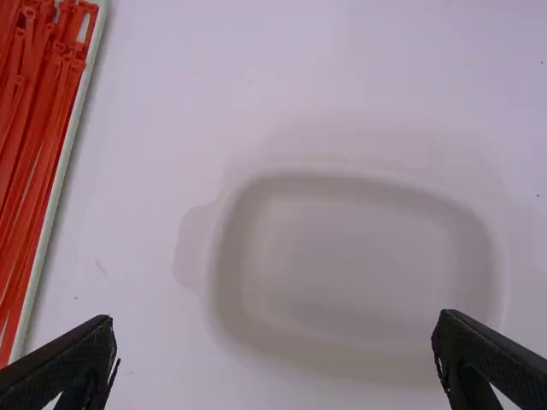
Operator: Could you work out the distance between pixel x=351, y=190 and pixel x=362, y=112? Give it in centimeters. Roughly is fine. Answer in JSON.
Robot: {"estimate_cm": 7}
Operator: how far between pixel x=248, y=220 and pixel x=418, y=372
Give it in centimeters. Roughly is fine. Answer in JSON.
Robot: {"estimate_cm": 17}
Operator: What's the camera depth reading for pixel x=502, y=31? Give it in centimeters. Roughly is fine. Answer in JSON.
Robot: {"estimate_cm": 27}
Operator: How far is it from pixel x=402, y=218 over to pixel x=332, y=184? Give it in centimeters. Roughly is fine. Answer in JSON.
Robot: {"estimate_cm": 6}
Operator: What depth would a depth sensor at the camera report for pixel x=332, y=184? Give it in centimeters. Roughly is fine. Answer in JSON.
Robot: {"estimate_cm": 26}
